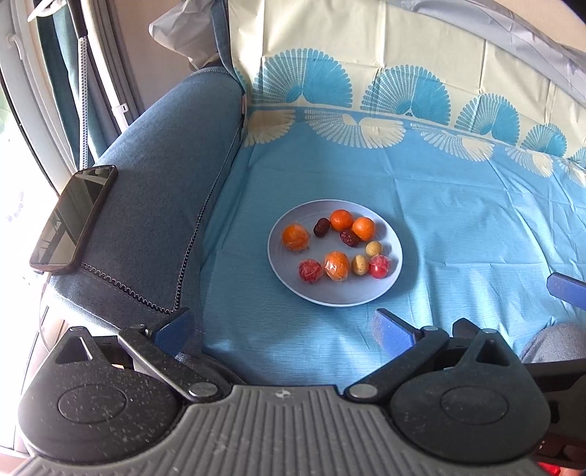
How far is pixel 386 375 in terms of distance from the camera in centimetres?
6.6

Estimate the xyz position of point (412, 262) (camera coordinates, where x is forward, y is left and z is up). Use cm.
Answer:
(38.1, -19.3, -2.6)

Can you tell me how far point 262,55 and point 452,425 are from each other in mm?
728

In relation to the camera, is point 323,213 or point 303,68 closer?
point 323,213

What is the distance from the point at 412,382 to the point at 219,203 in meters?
0.449

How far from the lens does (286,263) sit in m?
0.377

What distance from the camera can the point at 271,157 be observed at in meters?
0.561

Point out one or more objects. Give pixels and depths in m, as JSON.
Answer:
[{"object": "dark phone", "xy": [71, 219], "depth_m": 0.235}, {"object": "blue sofa armrest", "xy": [157, 190], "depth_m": 0.318}, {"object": "pale blue plate", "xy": [395, 271], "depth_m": 0.357}]

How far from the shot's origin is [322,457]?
0.130 feet

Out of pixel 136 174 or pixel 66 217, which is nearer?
pixel 66 217

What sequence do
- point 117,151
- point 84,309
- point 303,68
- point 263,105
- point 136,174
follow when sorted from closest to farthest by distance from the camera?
point 84,309
point 136,174
point 117,151
point 303,68
point 263,105

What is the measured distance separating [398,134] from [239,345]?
610 mm

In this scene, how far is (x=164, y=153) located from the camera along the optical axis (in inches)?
13.84

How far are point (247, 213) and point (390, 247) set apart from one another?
23.6 cm

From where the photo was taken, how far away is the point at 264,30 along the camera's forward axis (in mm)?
518

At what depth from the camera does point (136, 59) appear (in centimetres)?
70.7

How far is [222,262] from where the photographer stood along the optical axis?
15.00 inches

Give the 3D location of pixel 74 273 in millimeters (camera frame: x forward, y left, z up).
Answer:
(207, 205, -28)
